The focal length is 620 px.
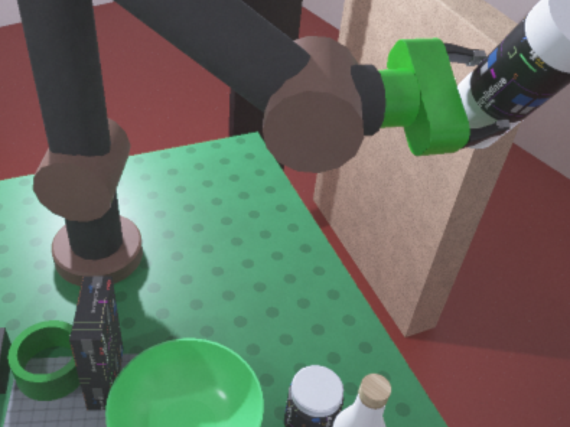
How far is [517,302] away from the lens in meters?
2.24

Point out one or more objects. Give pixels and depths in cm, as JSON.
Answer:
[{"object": "jar", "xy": [313, 406], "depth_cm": 76.0}]

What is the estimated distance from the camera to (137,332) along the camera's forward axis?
924 mm

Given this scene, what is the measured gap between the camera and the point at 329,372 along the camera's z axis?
2.608 ft

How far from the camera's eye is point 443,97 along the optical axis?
72.3 centimetres

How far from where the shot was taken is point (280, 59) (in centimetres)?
65.9

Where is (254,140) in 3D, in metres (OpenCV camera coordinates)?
(-0.063, -0.154, 1.288)

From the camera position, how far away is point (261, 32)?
657 mm

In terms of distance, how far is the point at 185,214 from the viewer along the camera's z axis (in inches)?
43.83

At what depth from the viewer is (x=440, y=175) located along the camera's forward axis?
168.7 centimetres
